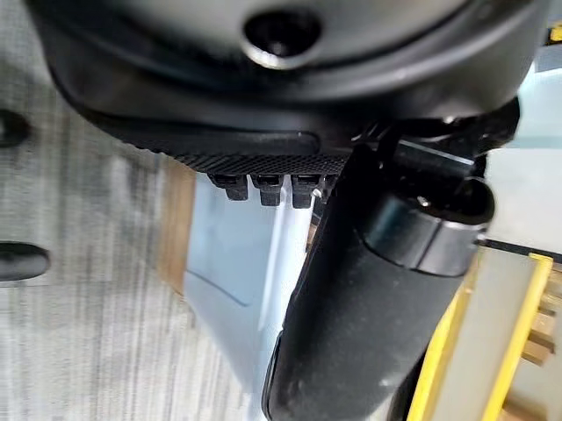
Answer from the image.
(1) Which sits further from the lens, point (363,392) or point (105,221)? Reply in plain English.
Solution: The more distant is point (105,221).
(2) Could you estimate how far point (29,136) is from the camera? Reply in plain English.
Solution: I'd estimate 46 cm.
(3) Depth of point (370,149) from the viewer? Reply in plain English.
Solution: I'd estimate 6 cm.
